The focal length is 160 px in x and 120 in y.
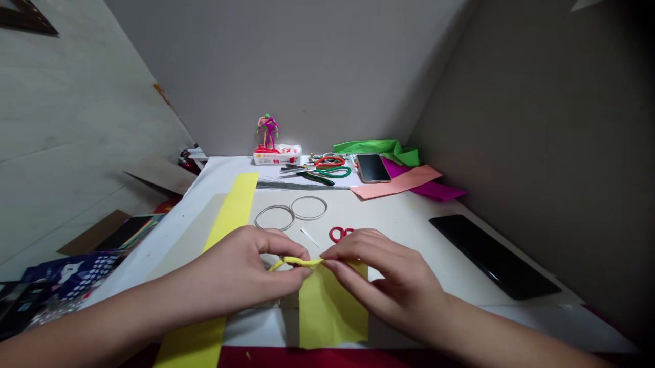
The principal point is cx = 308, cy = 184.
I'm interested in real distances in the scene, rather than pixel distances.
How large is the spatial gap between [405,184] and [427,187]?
4.8 cm

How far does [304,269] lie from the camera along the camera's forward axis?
15.0cm

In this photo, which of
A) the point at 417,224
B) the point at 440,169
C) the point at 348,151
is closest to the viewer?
the point at 417,224

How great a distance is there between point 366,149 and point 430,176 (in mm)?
243

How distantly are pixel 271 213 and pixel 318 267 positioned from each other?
8.05 inches

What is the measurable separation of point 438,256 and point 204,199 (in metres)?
0.514

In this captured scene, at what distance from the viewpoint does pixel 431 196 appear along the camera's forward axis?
37.9 centimetres

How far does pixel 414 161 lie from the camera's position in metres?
0.486

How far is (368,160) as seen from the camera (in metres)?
0.793

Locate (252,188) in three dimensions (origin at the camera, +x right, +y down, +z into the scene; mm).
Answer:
(-155, 14, 443)

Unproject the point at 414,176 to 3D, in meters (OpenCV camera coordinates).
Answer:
(0.300, -0.029, 0.449)

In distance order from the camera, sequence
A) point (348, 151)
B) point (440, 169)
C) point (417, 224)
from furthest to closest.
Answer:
point (348, 151) → point (440, 169) → point (417, 224)

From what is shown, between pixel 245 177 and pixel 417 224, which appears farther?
pixel 245 177

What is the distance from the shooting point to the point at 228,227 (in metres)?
0.322

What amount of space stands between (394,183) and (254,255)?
1.394 ft

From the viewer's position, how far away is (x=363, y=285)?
5.31 inches

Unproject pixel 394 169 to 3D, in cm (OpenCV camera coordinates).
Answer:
(26.5, -6.2, 49.2)

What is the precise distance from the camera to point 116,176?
114.5cm

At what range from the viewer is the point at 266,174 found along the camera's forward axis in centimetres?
51.6

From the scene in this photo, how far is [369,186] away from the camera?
0.435 metres

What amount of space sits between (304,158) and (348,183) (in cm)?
24.5

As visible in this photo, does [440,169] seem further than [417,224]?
Yes
